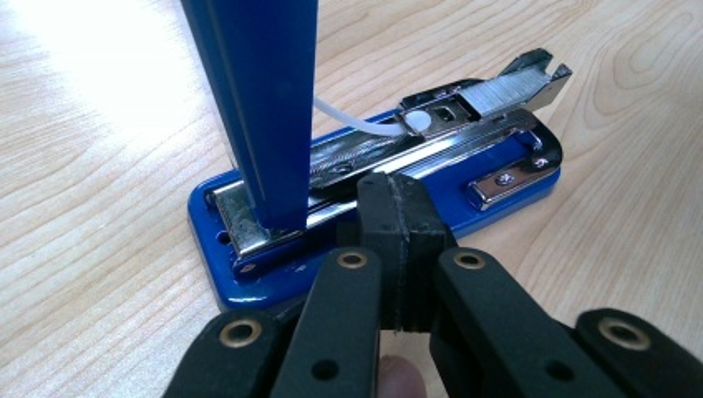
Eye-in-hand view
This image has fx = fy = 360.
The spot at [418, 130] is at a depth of 0.106 m.
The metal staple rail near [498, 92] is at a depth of 0.117 m.
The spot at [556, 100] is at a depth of 0.175 m.
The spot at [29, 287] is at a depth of 0.103 m.
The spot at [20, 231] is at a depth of 0.112 m.
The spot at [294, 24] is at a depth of 0.048 m.
